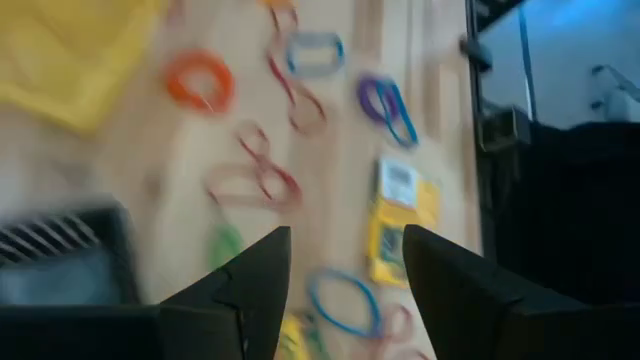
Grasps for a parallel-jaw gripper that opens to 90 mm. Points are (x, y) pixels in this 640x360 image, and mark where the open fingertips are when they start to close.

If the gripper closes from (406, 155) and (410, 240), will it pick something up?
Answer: Yes

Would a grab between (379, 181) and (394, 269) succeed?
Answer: No

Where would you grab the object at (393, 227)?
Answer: [[364, 199], [436, 231]]

